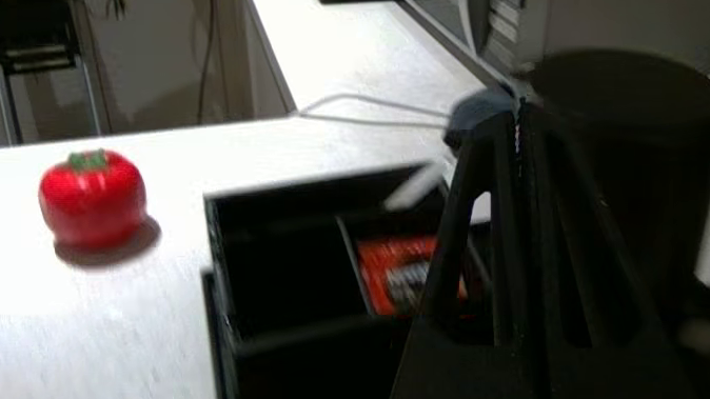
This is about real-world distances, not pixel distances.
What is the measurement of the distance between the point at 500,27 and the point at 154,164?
380 mm

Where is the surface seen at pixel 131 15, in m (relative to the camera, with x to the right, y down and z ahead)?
(-0.505, -0.422, 1.603)

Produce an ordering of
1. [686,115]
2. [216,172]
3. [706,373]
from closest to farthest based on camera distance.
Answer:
[686,115], [706,373], [216,172]

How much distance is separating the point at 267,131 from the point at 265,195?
270mm

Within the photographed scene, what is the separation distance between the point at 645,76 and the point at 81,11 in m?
1.298

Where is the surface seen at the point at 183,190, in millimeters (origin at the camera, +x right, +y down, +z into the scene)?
(-147, -9, 617)

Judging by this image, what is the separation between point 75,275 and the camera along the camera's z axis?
529 mm

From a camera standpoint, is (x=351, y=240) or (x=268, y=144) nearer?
(x=351, y=240)

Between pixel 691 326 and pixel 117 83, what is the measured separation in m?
1.540

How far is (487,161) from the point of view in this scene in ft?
0.356

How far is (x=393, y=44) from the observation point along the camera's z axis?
0.892 m

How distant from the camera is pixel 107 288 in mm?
512

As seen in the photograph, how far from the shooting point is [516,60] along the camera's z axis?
0.698 meters

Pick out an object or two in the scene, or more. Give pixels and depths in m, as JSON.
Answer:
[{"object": "kettle", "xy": [659, 176], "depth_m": 0.320}]

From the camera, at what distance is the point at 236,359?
35.4 cm

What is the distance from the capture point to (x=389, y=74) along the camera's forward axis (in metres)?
0.810

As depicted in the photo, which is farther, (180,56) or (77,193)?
(180,56)

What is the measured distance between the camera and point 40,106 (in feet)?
5.015
